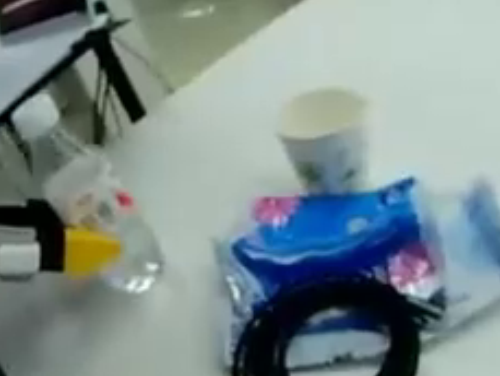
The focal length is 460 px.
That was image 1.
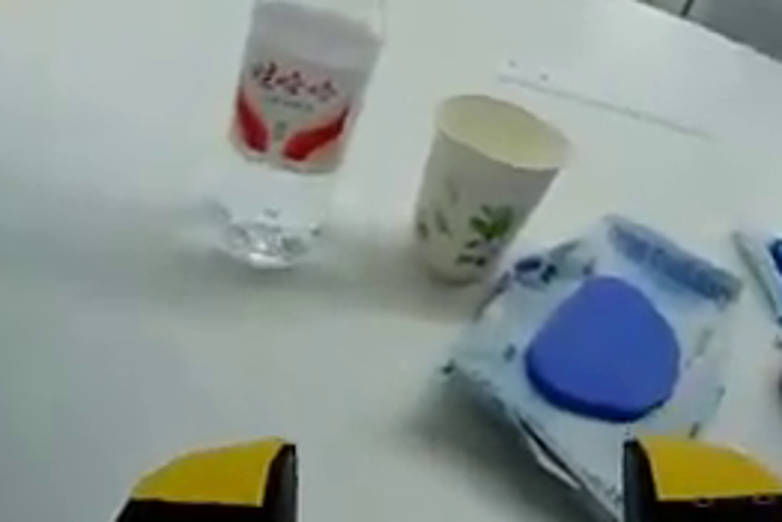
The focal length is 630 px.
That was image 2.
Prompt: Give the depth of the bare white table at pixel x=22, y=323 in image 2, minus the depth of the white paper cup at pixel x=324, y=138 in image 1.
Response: -119 mm

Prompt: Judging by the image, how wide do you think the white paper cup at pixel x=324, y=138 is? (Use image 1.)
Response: 62 mm

